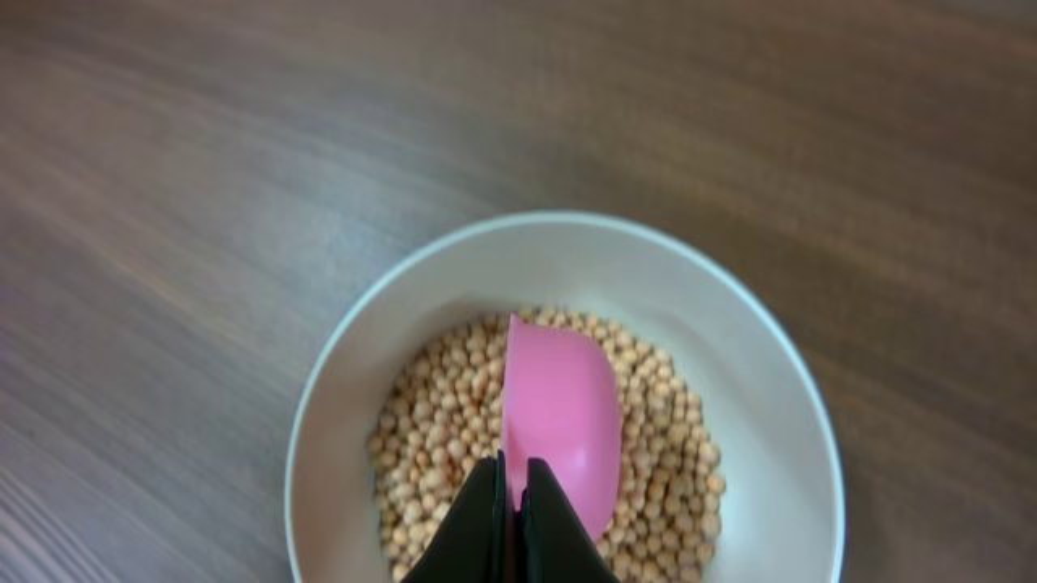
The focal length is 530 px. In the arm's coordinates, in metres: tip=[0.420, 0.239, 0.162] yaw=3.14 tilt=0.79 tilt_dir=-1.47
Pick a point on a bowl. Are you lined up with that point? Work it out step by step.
Bowl: pixel (588, 261)
Spot straight below the gripper: (551, 485)
Offset right in the image ≈ 0.019 m
Offset up in the image ≈ 0.080 m
Image right, in the arm's axes = (cos(yaw), sin(yaw)) = (cos(3.14), sin(3.14)) = (-1.000, 0.002)
Image up, in the arm's axes = (-sin(yaw), cos(yaw)) = (-0.002, -1.000)
Move = offset right × image right + offset up × image up = 0.019 × (-1.000, 0.002) + 0.080 × (-0.002, -1.000) = (-0.019, -0.080) m
Target = tip + move = (0.420, 0.239) + (-0.019, -0.080) = (0.401, 0.159) m
Length of the move = √((-0.019)² + (-0.080)²) = 0.082 m
Lined up (within 0.02 m)? 0.082 ≥ 0.02, so no
